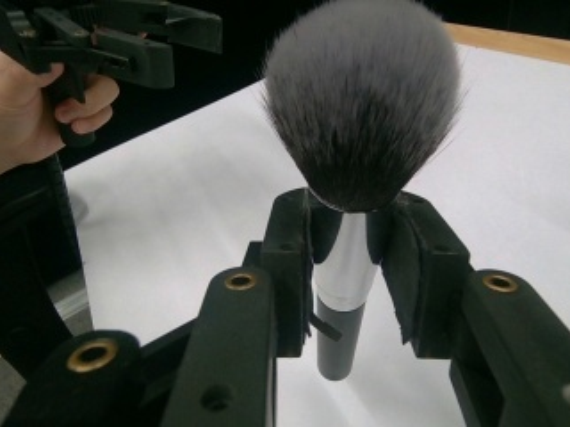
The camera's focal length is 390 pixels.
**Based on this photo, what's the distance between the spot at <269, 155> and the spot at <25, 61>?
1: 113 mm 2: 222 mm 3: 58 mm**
2

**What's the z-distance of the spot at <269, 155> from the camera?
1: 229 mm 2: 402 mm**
2

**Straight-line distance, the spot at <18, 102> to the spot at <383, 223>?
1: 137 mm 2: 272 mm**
2

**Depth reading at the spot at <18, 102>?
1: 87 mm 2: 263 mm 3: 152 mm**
2

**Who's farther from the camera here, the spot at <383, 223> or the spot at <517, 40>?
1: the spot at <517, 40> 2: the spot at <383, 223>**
1

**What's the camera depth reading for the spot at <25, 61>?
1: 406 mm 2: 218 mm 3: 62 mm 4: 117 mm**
2

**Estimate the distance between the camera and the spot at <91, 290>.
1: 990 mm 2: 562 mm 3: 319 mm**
3

